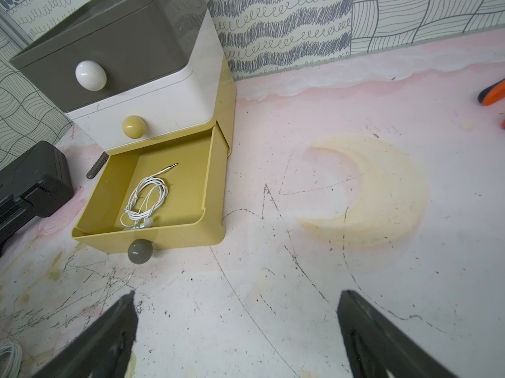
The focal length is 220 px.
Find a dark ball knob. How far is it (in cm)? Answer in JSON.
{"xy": [141, 247], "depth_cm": 26.3}
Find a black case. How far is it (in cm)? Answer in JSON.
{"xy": [29, 190], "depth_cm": 39.5}
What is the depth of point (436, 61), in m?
0.32
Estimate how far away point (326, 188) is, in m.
0.27
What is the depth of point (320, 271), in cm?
21.8
